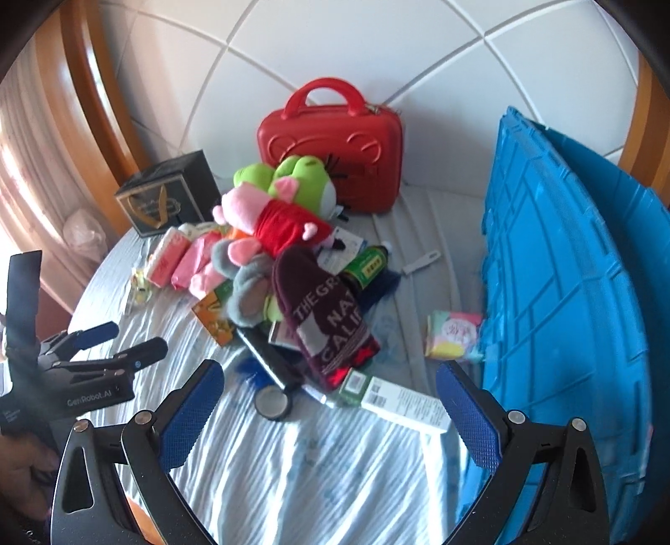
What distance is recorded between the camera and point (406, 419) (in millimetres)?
266

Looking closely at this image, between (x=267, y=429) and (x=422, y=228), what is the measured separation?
0.467 meters

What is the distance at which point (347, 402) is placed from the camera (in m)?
0.345

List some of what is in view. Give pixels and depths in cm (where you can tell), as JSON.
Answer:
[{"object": "sock", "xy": [323, 310], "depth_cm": 32.4}, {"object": "crate", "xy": [557, 294]}]

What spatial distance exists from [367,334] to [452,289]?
0.629 feet

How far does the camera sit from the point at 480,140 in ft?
1.514

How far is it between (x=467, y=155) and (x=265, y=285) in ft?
1.779

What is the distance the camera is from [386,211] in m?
0.533

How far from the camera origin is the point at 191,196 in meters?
0.508

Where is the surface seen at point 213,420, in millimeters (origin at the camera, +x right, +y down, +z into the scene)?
(-181, 201, 330)

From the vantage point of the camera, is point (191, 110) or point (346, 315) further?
point (191, 110)

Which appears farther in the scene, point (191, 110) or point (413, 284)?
point (191, 110)

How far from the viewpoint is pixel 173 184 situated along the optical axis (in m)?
0.475

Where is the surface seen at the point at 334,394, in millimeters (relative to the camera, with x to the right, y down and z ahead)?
(4, 152, 349)

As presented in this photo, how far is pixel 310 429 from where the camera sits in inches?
12.71

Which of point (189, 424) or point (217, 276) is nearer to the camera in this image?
point (189, 424)

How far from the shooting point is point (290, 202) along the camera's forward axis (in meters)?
0.404

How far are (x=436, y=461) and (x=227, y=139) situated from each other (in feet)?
2.816
